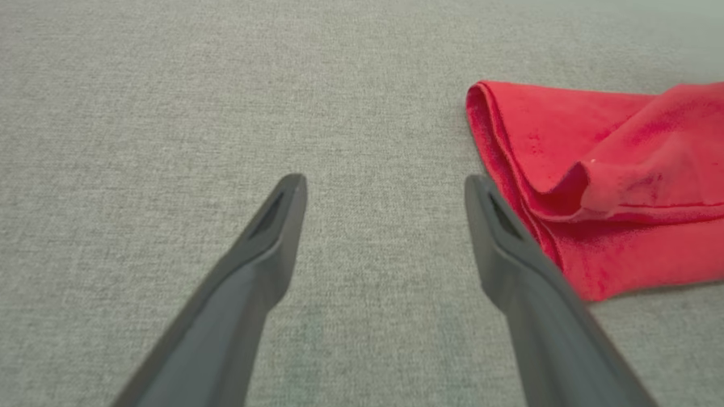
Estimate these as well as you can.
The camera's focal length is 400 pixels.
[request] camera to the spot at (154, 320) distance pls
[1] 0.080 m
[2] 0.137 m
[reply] 2
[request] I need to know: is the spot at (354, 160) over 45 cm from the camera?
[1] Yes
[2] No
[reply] 2
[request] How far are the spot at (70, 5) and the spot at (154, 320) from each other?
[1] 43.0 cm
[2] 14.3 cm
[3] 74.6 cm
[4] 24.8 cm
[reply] 4
